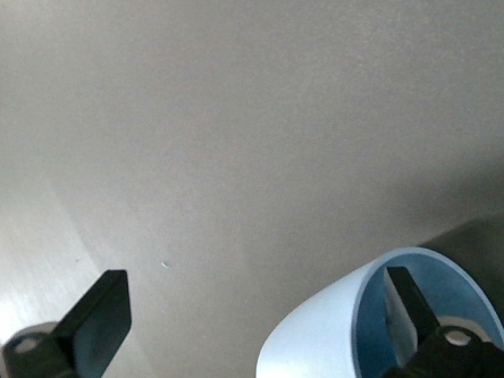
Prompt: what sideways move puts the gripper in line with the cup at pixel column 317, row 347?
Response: 22 mm right

